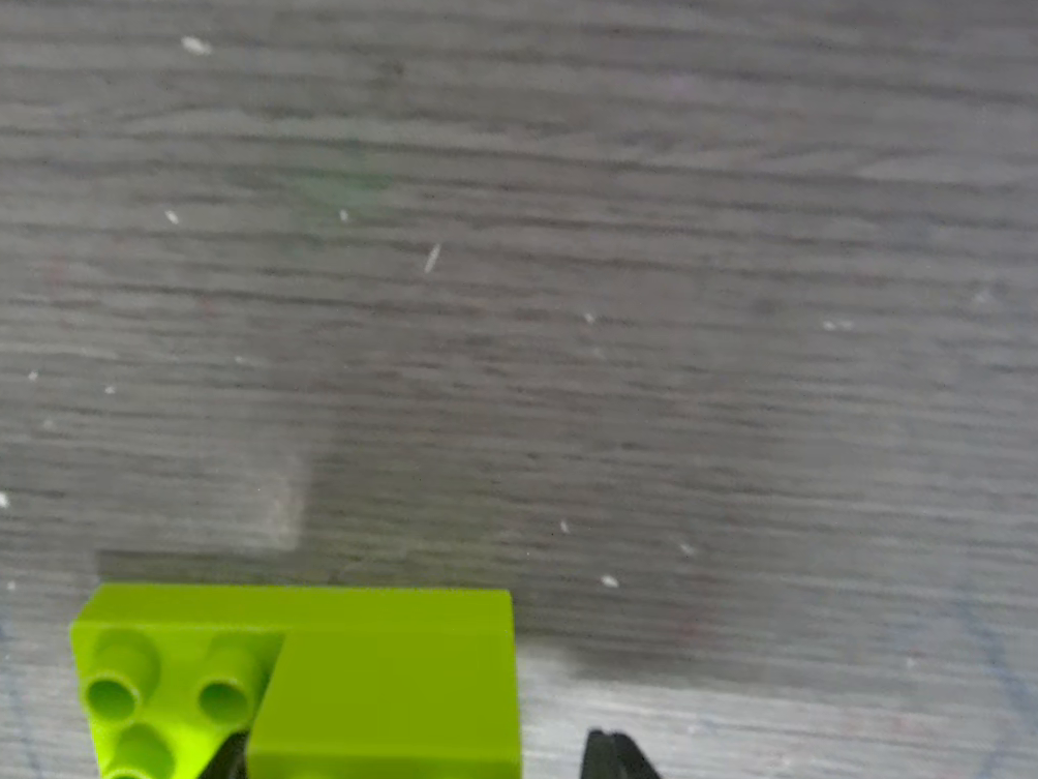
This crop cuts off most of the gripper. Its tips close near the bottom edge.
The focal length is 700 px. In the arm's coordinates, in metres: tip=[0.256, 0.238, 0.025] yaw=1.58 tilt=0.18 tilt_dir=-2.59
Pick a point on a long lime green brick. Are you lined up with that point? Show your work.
Long lime green brick: at (363, 681)
Going straight down, the gripper lands at: (455, 764)
Error right in the image ≈ -0.011 m
Error up in the image ≈ 0.017 m
Image right, in the arm's axes = (cos(yaw), sin(yaw)) = (cos(1.58), sin(1.58)) = (-0.009, 1.000)
Image up, in the arm's axes = (-sin(yaw), cos(yaw)) = (-1.000, -0.009)
Move = error right × image right + error up × image up = -0.011 × (-0.009, 1.000) + 0.017 × (-1.000, -0.009) = (-0.017, -0.011) m
Goal = tip + move = (0.256, 0.238) + (-0.017, -0.011) = (0.239, 0.227) m
Distance to move = √((-0.017)² + (-0.011)²) = 0.02025 m
Lined up (within 0.02 m)? 0.02025 ≥ 0.02, so no
